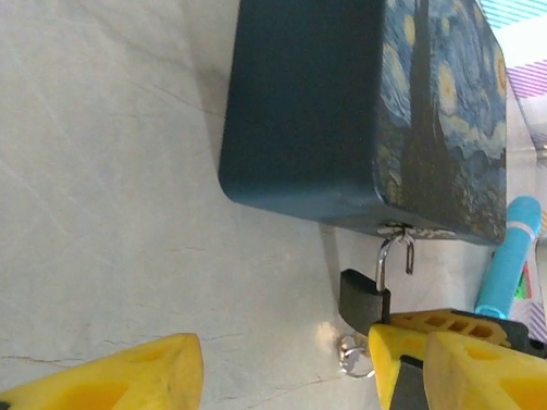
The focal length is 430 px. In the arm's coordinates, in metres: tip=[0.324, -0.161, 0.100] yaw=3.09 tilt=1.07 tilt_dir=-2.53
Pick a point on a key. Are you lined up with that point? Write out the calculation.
Key: at (351, 353)
Where the gripper would land if lowered vertically: (106, 321)
Gap right in the image ≈ 0.153 m
Gap up in the image ≈ -0.041 m
Image right, in the arm's axes = (cos(yaw), sin(yaw)) = (cos(3.09), sin(3.09)) = (-0.999, 0.052)
Image up, in the arm's axes = (-sin(yaw), cos(yaw)) = (-0.052, -0.999)
Move = gap right · image right + gap up · image up = 0.153 · (-0.999, 0.052) + (-0.041) · (-0.052, -0.999) = (-0.151, 0.049) m
Goal = tip + move = (0.324, -0.161) + (-0.151, 0.049) = (0.173, -0.112) m
Distance to move = √((-0.151)² + 0.049²) = 0.159 m
Lined up (within 0.02 m)? 0.159 ≥ 0.02, so no
